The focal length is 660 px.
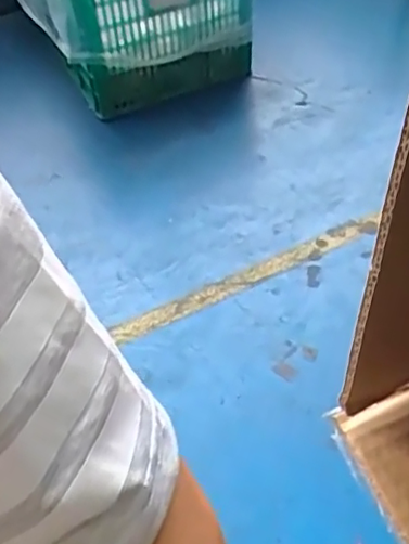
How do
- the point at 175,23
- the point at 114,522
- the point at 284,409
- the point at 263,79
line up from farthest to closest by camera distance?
the point at 263,79 → the point at 175,23 → the point at 284,409 → the point at 114,522

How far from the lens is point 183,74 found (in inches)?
62.79

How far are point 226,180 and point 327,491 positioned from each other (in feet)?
2.523

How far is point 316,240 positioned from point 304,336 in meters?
0.240

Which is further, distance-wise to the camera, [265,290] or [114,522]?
[265,290]

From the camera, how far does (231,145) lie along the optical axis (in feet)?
5.478

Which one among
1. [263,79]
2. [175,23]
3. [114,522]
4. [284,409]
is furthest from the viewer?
[263,79]

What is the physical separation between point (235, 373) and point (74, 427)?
102.0 cm

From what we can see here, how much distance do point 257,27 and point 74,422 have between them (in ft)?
5.336

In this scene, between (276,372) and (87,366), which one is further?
(276,372)

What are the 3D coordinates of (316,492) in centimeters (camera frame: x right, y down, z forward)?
(18.4, 36.0, 110.0)

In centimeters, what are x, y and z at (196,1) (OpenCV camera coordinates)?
(-1.8, -63.0, 148.4)

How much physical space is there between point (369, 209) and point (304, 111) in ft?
1.216

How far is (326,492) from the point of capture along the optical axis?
109.3 cm

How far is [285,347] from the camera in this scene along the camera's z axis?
3.951 ft

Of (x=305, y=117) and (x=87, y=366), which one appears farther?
(x=305, y=117)

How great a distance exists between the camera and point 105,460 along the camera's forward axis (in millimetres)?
207

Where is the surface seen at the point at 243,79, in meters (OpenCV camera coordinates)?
(0.104, -0.513, 1.710)

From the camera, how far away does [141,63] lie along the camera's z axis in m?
1.530

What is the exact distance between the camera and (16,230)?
19.7 centimetres

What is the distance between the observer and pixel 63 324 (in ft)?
0.674

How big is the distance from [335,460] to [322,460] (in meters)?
0.023

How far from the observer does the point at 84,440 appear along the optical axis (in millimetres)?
203
